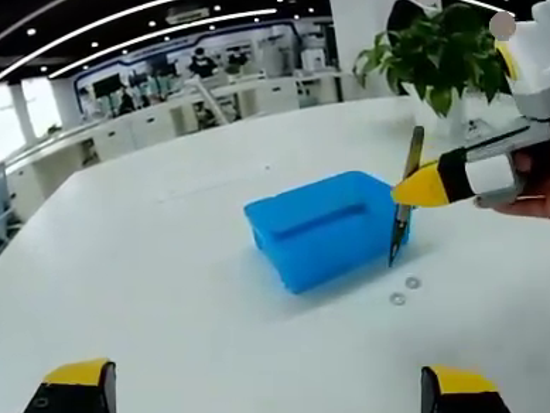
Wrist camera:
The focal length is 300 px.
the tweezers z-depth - 0.204 m
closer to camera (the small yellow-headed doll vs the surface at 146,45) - small yellow-headed doll not found
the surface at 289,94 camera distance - 2.682 m
